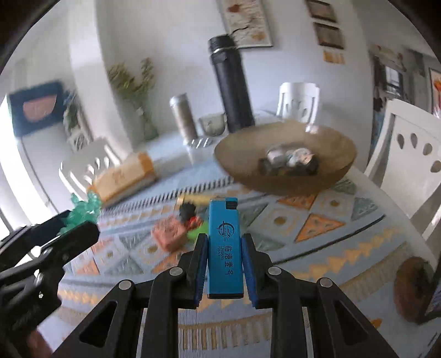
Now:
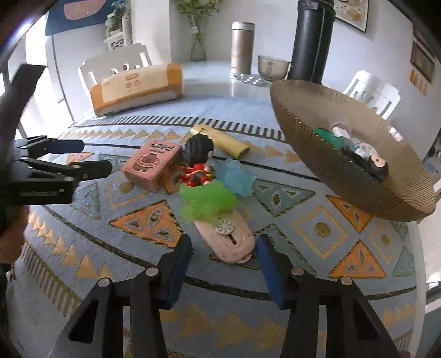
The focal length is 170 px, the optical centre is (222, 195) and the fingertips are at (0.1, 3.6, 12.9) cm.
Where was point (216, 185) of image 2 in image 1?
[207, 224]
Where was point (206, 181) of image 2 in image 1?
[200, 225]
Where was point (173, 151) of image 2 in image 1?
[174, 218]
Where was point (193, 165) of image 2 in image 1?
[189, 220]
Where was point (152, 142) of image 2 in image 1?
[158, 216]
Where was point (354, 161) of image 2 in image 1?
[285, 173]
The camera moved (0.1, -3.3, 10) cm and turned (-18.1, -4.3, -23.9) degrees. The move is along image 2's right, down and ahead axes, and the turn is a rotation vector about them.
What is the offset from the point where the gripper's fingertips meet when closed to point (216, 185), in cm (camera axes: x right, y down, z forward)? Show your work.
Same point in image 1: (207, 224)
Lens distortion: small
Without the rotation = (207, 224) rotated by (18.1, 4.3, 23.9) degrees = (220, 165)
Parallax in y = 165 - 185 = -20 px
Pixels from centre = 165 - 195 = -30 px
Depth = (focal length * move down - pixels from centre * move ahead) / parallax = (170 * (-3.3) - (-30) * 10) / (-20) = (-561 - (-300)) / (-20) = -261 / (-20) = 13.1 cm
Right of the camera = (x - centre x) * depth / focal length = (216 - 222) * 13.1 / 170 = -0.5 cm
Down from the camera = (y - centre y) * depth / focal length = (185 - 195) * 13.1 / 170 = -0.8 cm
From the fingertips = (right, down, depth) - fingertips = (-0.5, -0.8, 13.1) - (0.1, 3.6, 12.9) = (-0.6, -4.4, 0.2) cm
If I closed now, would that point be between the fingertips? no
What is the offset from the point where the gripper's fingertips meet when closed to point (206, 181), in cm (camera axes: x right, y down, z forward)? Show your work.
Same point in image 1: (200, 225)
Lens distortion: small
Without the rotation = (200, 225) rotated by (18.1, 4.3, 23.9) degrees = (213, 164)
Parallax in y = 164 - 181 = -17 px
Pixels from centre = 164 - 195 = -31 px
Depth = (focal length * move down - pixels from centre * move ahead) / parallax = (170 * (-3.3) - (-31) * 10) / (-17) = (-561 - (-310)) / (-17) = -251 / (-17) = 14.8 cm
Right of the camera = (x - centre x) * depth / focal length = (206 - 222) * 14.8 / 170 = -1.4 cm
Down from the camera = (y - centre y) * depth / focal length = (181 - 195) * 14.8 / 170 = -1.2 cm
From the fingertips = (right, down, depth) - fingertips = (-1.4, -1.2, 14.8) - (0.1, 3.6, 12.9) = (-1.5, -4.8, 1.9) cm
If I closed now, would that point be between the fingertips? no
